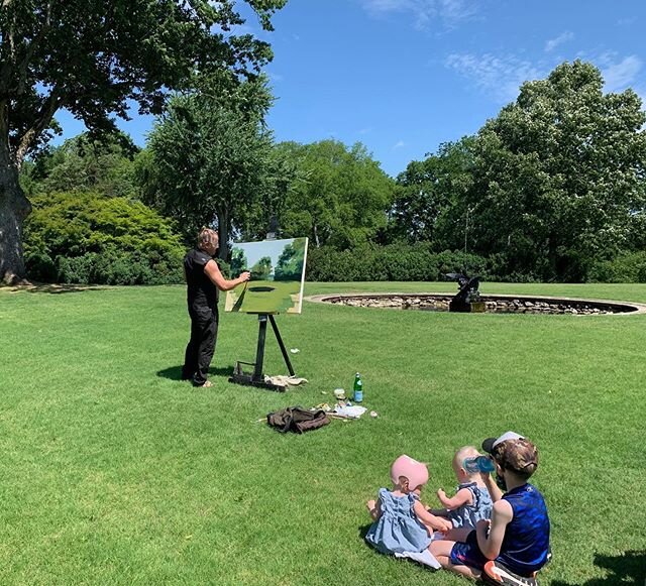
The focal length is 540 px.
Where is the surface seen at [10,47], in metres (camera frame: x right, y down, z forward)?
(-9.72, -7.63, 16.92)

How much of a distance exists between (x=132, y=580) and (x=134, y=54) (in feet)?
61.3

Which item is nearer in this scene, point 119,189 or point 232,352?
point 232,352

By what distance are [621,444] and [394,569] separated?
2.93 meters

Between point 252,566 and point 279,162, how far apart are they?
34367 mm

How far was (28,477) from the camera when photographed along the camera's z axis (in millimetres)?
4113

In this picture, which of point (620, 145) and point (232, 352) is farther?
point (620, 145)

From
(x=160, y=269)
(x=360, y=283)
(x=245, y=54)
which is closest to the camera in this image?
(x=245, y=54)

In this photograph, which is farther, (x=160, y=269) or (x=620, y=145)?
(x=620, y=145)

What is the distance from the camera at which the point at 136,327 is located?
11289 millimetres

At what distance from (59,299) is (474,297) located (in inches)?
485

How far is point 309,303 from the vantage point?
1633 centimetres

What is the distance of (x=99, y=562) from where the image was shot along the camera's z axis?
304cm

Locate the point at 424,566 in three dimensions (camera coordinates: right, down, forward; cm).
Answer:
(57, 153, 305)

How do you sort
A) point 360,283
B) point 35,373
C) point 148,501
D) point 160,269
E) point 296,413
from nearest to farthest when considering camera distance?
point 148,501 < point 296,413 < point 35,373 < point 160,269 < point 360,283

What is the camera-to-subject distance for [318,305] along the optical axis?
622 inches

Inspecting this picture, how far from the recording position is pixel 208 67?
19812 mm

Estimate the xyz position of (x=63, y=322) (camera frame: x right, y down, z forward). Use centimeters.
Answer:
(-564, 64, 1180)

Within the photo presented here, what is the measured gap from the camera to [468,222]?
1631 inches

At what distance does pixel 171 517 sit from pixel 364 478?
145 cm

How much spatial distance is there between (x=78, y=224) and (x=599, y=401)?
22.2 m

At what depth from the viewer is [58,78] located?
57.2 ft

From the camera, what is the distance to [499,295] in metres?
20.5
